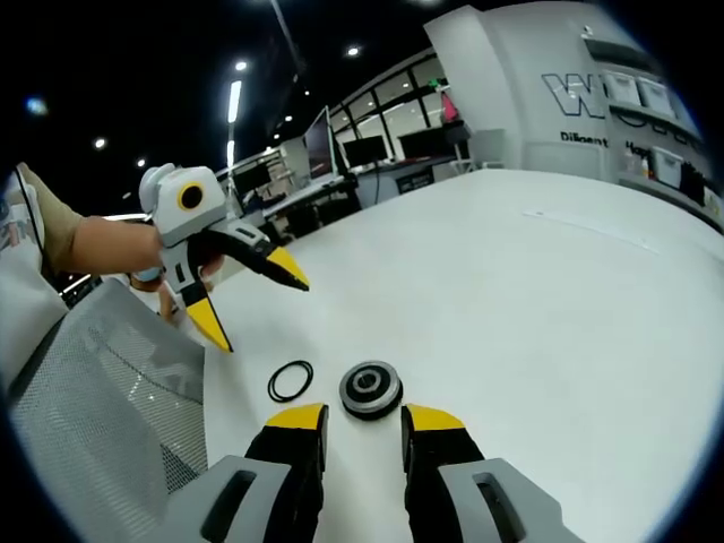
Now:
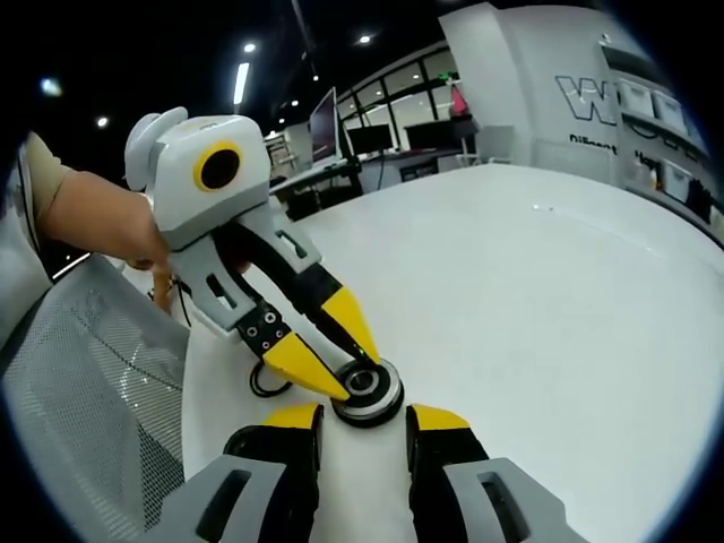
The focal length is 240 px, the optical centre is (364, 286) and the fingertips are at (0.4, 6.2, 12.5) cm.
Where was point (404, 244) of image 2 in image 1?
[401, 257]
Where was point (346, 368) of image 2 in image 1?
[354, 370]
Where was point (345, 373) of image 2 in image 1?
[353, 374]
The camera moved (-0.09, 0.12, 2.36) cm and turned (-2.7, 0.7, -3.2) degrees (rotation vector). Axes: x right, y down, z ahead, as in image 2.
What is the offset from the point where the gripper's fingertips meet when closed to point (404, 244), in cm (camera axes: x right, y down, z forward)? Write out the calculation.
Match in image 1: (401, 257)
Lens distortion: small
Without the rotation = (401, 257) rotated by (2.7, -0.7, 3.2) degrees = (400, 248)
Disparity in x = 400 - 404 = -4 px, too small to triangulate
Estimated depth ≈ 31.2 cm
Right of the camera = (x - centre x) · depth / focal length = (404 - 364) · 31.2 / 240 = 5.2 cm
Down from the camera = (y - centre y) · depth / focal length = (244 - 286) · 31.2 / 240 = -5.5 cm
Offset = (right, down, depth) - fingertips = (5.2, -5.5, 31.2) - (0.4, 6.2, 12.5) = (4.8, -11.7, 18.7) cm
Would closing now pinch that exact spot? no
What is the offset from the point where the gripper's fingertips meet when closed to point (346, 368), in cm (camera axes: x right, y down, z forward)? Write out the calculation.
Match in image 1: (354, 370)
Lens distortion: too large to triangulate
Estimated depth ≈ 13.8 cm
Right of the camera ≈ -1.1 cm
Down from the camera ≈ 4.9 cm
Offset = (right, down, depth) - fingertips = (-1.1, 4.9, 13.8) - (0.4, 6.2, 12.5) = (-1.5, -1.3, 1.3) cm
Would closing now pinch that exact spot? maybe
